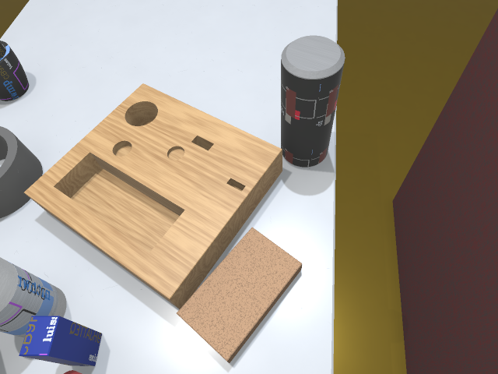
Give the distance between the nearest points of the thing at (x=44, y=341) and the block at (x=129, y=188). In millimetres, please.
~55 millimeters
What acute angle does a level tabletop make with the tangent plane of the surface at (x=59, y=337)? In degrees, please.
~90 deg
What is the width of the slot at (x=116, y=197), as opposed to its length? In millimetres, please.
~50 millimeters
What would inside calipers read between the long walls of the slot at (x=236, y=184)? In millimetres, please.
~7 millimeters
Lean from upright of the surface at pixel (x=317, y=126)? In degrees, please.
~0 deg
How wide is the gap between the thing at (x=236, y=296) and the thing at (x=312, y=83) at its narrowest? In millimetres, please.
~92 millimeters
